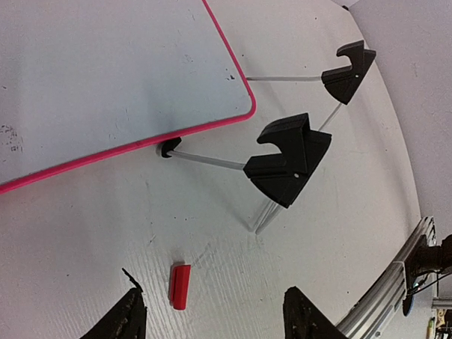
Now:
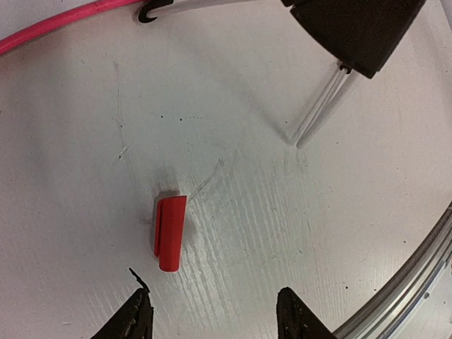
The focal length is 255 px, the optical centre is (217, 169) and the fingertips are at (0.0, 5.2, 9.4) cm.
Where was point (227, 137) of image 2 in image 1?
[213, 229]
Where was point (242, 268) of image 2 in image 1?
[223, 310]
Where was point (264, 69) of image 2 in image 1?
[235, 185]
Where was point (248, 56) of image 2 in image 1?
[225, 176]
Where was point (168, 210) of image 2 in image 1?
[180, 273]
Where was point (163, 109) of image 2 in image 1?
[176, 213]
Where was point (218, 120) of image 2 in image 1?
[207, 218]
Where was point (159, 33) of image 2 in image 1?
[173, 165]
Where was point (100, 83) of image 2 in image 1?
[138, 195]
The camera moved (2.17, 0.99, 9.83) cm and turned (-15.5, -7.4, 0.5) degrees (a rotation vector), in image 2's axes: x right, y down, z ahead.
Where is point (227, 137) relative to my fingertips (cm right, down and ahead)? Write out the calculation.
In image 1: (213, 229)
Lens distortion: small
Without the rotation = (213, 229) rotated by (15.5, 7.4, -0.5) degrees = (246, 159)
Parallax in y = 159 − 137 = 22 px
Pixels from centre = 159 − 169 = -10 px
Depth = (focal length × move down − pixels from centre × move ahead) / parallax = (255 × 0.99 − (-10) × 9.83) / 22 = (252.45 − (-98.3)) / 22 = 350.75 / 22 = 15.9 cm
Right of the camera = (x − centre x) × depth / focal length = (227 − 217) × 15.9 / 255 = 0.6 cm
Down from the camera = (y − centre y) × depth / focal length = (137 − 169) × 15.9 / 255 = -2.0 cm
Offset = (right, down, depth) − fingertips = (0.6, -2.0, 15.9) − (0.0, 5.2, 9.4) = (0.6, -7.2, 6.5) cm
Would closing now pinch that exact spot? no
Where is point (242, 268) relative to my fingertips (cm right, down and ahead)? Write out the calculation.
In image 1: (223, 310)
Lens distortion: too large to triangulate
Depth by eye ≈ 15.7 cm
Right of the camera ≈ 1.6 cm
Down from the camera ≈ 6.4 cm
Offset = (right, down, depth) − fingertips = (1.6, 6.4, 15.7) − (0.0, 5.2, 9.4) = (1.6, 1.2, 6.3) cm
Would closing now pinch that exact spot? no
